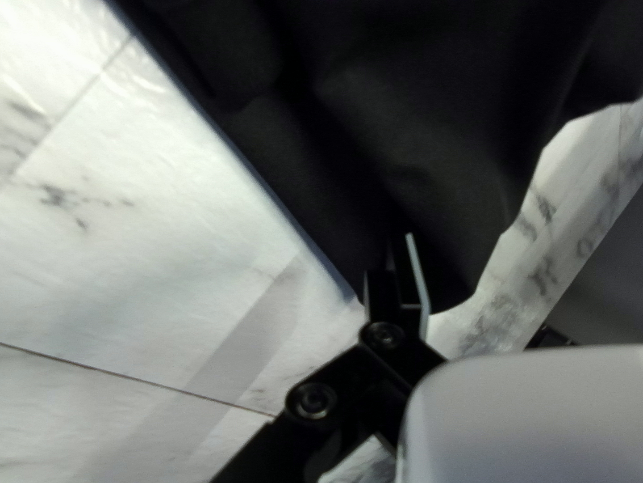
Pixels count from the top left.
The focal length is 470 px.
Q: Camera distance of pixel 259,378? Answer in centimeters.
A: Looks like 20.6 centimeters.
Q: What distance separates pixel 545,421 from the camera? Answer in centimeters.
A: About 6.7 centimeters from the camera.
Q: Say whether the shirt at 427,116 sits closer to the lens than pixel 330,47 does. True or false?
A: False.
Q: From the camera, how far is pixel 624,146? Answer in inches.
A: The camera is 15.5 inches from pixel 624,146.
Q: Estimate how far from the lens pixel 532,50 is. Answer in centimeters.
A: 15.3 centimeters or so.
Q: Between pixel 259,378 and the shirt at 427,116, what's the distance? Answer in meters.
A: I get 0.129 meters.
